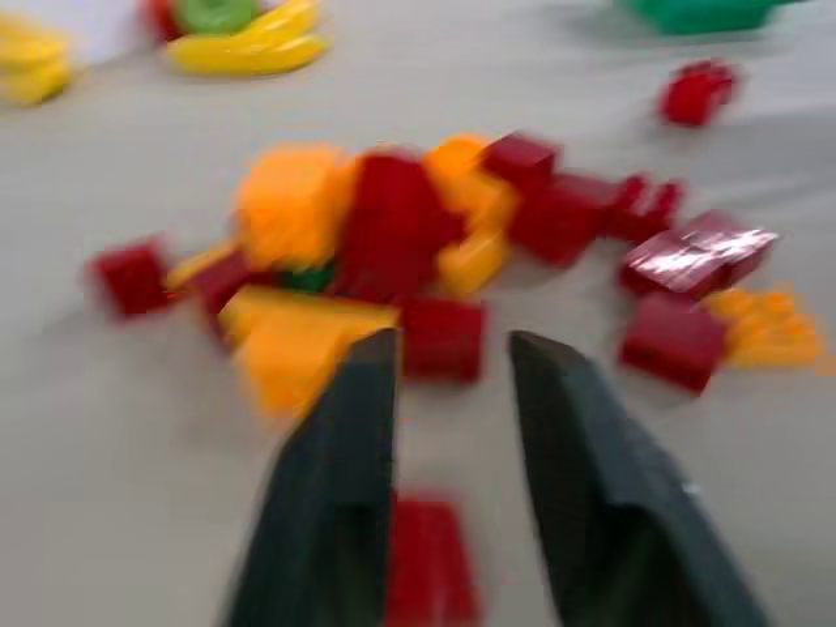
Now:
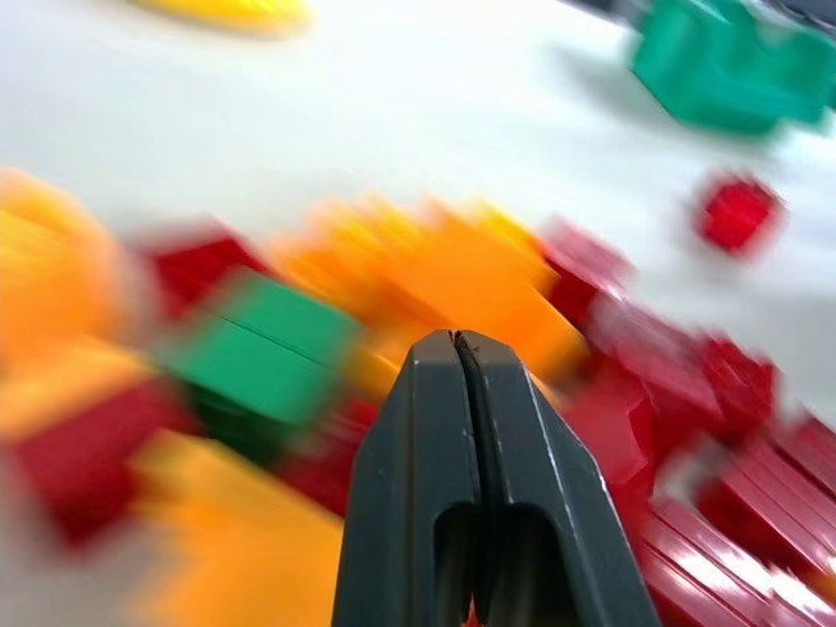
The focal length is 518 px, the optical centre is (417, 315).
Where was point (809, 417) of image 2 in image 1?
[706, 213]
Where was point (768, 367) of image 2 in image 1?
[676, 181]
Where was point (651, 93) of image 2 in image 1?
[641, 18]
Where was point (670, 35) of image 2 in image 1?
out of view
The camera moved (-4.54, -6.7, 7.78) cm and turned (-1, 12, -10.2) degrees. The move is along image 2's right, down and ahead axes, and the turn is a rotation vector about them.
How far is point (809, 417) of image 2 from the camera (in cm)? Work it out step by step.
Same point in image 1: (706, 213)
Lens distortion: small
Corrected for the turn = (706, 213) rotated by (1, -12, 10.2) degrees = (591, 252)
Parallax in x = 591 − 809 = -218 px
Pixels from centre = 591 − 417 = 174 px
Depth = (focal length × move right − pixels from centre × move ahead) / parallax = (518 × (-4.54) − 174 × 7.78) / (-218) = (-2351.72 − 1353.72) / (-218) = -3705.44 / (-218) = 17.0 cm
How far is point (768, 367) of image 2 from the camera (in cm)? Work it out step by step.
Same point in image 1: (676, 181)
Lens distortion: small
Corrected for the turn = (676, 181) rotated by (1, -12, 10.2) degrees = (571, 218)
Parallax in x = 571 − 768 = -197 px
Pixels from centre = 571 − 417 = 154 px
Depth = (focal length × move right − pixels from centre × move ahead) / parallax = (518 × (-4.54) − 154 × 7.78) / (-197) = (-2351.72 − 1198.12) / (-197) = -3549.84 / (-197) = 18.0 cm
